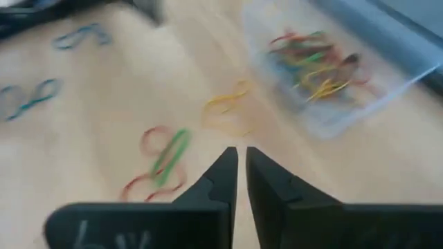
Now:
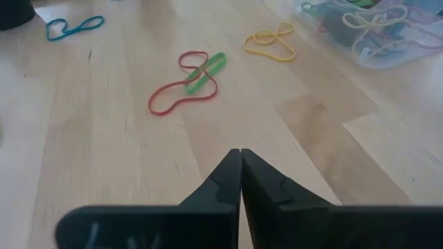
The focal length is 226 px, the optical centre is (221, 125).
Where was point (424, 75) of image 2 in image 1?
[364, 141]
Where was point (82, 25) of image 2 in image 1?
[36, 95]
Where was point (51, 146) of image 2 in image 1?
out of view
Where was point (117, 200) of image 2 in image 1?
out of view
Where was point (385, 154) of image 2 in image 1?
hidden
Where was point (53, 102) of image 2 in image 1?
[29, 208]
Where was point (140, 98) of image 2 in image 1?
[113, 195]
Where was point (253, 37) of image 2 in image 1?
[211, 102]
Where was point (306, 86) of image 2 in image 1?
hidden
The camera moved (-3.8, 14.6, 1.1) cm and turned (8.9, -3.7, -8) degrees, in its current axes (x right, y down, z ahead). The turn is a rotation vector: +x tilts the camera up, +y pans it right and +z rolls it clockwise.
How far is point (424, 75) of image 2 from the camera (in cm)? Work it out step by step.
Same point in image 1: (364, 141)
Lens distortion: small
Corrected for the turn = (364, 141) rotated by (-8.9, 3.7, 8) degrees = (384, 201)
Parallax in y = 201 − 75 = 126 px
Pixels from centre = 201 − 125 = 76 px
Depth = (focal length × move down − pixels from centre × move ahead) ÷ parallax = (226 × 14.6 − 76 × 1.1) ÷ 126 = (3299.6 − 83.6) ÷ 126 = 3216 ÷ 126 = 25.5 cm
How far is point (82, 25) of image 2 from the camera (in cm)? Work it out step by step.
Same point in image 1: (36, 95)
Lens distortion: small
Corrected for the turn = (36, 95) rotated by (-8.9, 3.7, 8) degrees = (65, 108)
Parallax in y = 108 − 25 = 83 px
Pixels from centre = 108 − 125 = -17 px
Depth = (focal length × move down − pixels from centre × move ahead) ÷ parallax = (226 × 14.6 − (-17) × 1.1) ÷ 83 = (3299.6 − (-18.7)) ÷ 83 = 3318.3 ÷ 83 = 40.0 cm
